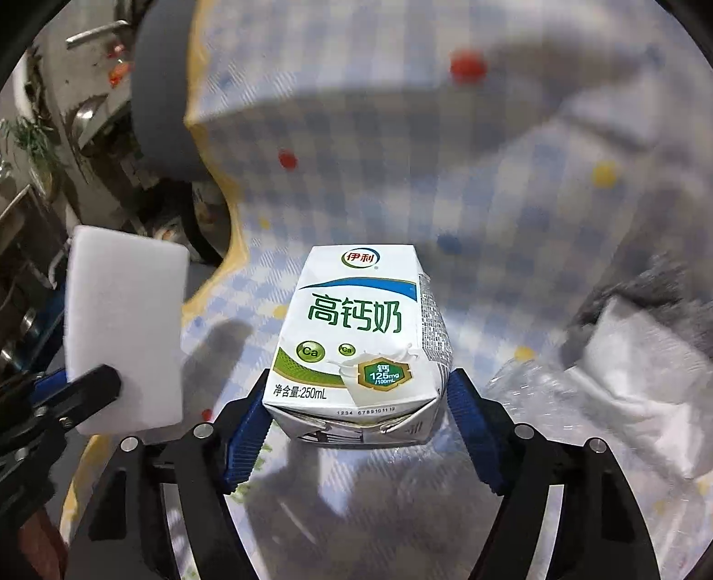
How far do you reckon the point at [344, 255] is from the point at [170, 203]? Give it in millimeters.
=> 1308 mm.
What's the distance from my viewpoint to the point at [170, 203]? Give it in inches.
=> 41.8 in.
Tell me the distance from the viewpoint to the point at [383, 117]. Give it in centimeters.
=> 12.4 cm.
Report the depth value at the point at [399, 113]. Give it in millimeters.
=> 119 mm.
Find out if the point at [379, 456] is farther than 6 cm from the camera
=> Yes.
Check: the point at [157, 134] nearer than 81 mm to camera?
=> No.
